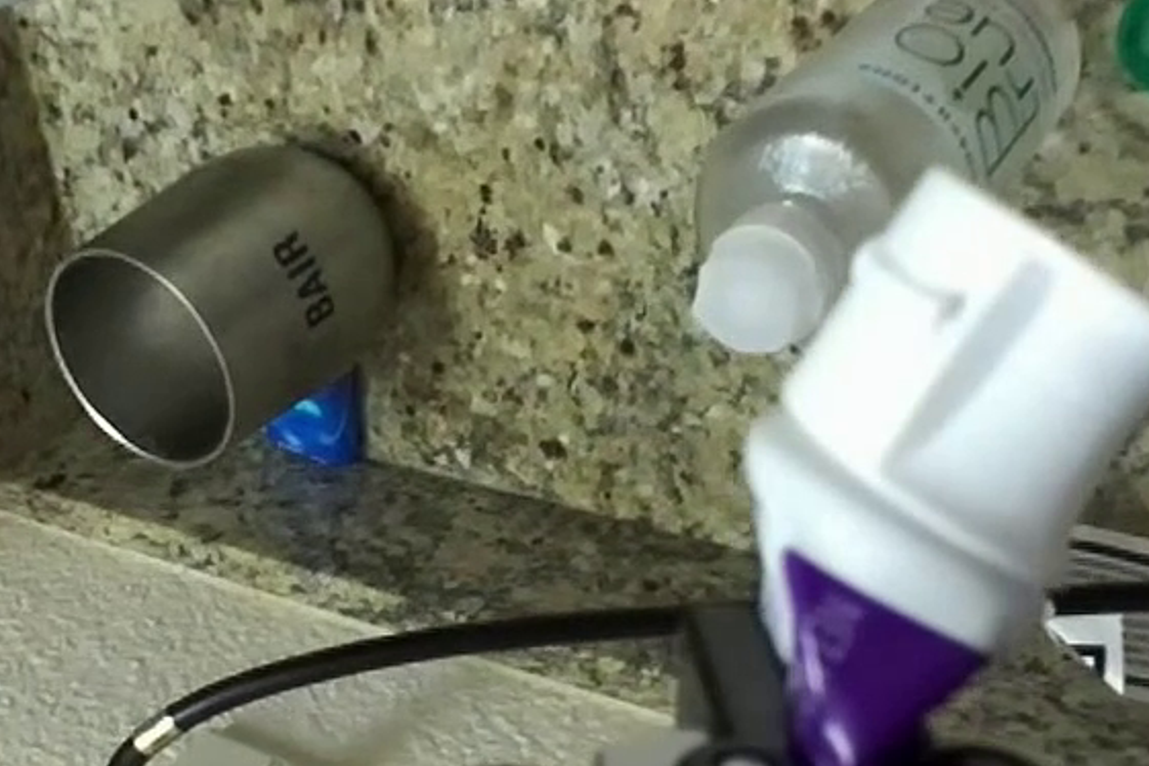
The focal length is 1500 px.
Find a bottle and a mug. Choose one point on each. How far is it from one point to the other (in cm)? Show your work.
Bottle: pixel (887, 105), depth ≈ 31.9 cm
Mug: pixel (314, 259), depth ≈ 49.9 cm
Difference in the image plane ≈ 14.6 cm
Depth difference = 49.9 - 31.9 = 18.0 cm
Distance = sqrt(difference in the image plane^2 + depth difference^2) = sqrt(14.6^2 + 18.0^2) = 23.2 cm
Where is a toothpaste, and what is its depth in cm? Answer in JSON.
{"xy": [951, 461], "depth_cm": 12.3}
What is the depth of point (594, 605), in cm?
52.9
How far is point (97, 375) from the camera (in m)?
0.518
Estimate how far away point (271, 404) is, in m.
0.501
